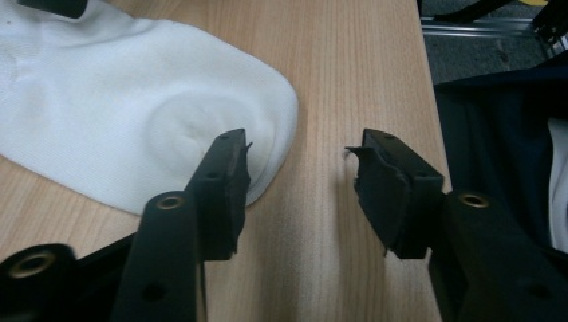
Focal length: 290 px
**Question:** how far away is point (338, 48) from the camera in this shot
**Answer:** about 14 cm

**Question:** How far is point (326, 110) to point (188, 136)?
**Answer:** about 6 cm

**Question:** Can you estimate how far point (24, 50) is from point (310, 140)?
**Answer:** about 12 cm

